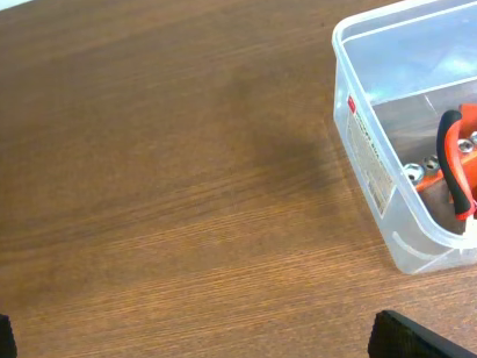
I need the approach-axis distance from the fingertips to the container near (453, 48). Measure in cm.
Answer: Ignoring sideways offset, the container near (453, 48) is ahead of the fingertips along the approach axis by 26.5 cm.
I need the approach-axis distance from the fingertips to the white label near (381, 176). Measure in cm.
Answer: Ignoring sideways offset, the white label near (381, 176) is ahead of the fingertips along the approach axis by 15.7 cm.
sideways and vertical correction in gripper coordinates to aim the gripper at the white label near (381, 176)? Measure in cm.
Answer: The sideways and vertical offset from the gripper's axis to the white label near (381, 176) is 12.2 cm to the right and 2.2 cm down.
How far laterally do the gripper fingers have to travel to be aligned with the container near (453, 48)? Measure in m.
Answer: The horizontal offset in the image from the tool tip to the container near (453, 48) is 0.215 m to the right.
